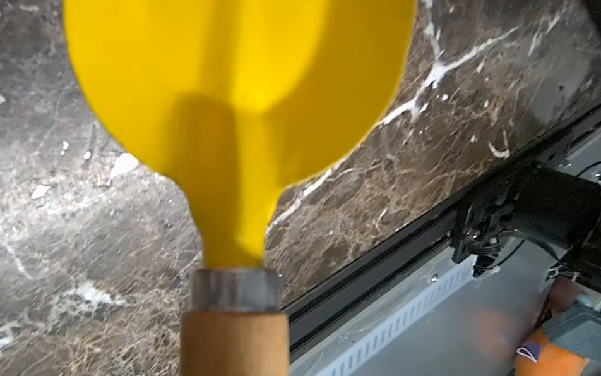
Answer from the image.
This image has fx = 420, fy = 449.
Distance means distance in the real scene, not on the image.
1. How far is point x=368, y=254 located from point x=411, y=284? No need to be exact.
roughly 4 in
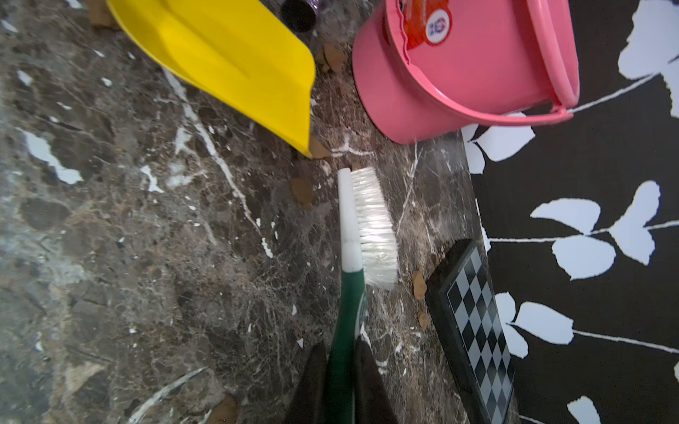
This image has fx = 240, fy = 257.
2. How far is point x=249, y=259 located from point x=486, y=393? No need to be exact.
roughly 16 in
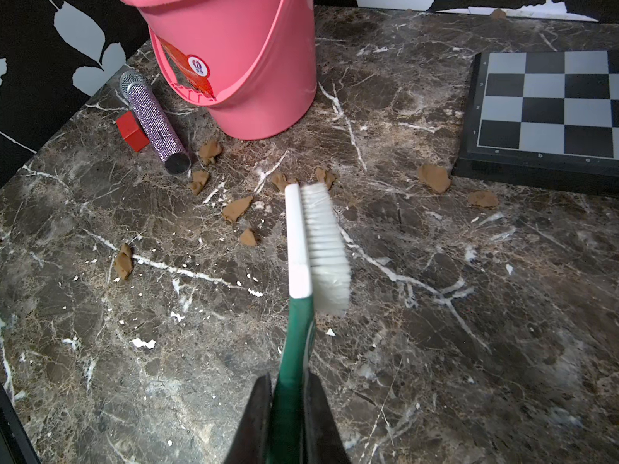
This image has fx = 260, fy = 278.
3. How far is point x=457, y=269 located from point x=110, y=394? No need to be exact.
roughly 14 in
